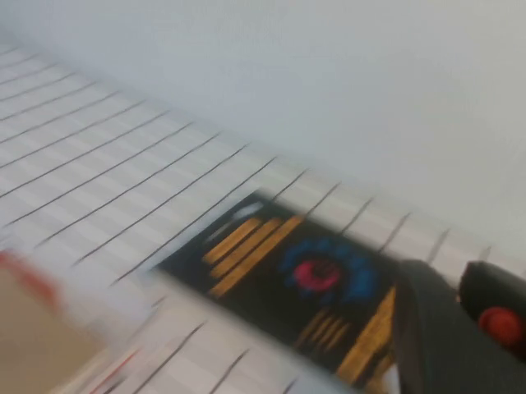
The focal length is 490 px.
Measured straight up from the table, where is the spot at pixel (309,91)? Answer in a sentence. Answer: Its height is 4.4 inches.
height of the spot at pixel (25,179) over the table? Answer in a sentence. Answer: Its height is 0.0 inches.
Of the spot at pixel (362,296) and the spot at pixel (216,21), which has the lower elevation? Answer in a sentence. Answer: It's the spot at pixel (362,296).
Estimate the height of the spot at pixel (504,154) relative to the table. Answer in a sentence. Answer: Its height is 4.6 inches.
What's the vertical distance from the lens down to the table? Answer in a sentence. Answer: It's 14.5 inches up.
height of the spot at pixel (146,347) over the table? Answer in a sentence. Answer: Its height is 0.0 inches.
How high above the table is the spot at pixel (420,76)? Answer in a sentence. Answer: Its height is 6.8 inches.
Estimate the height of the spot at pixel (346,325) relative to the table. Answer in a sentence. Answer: It's 1.2 inches up.
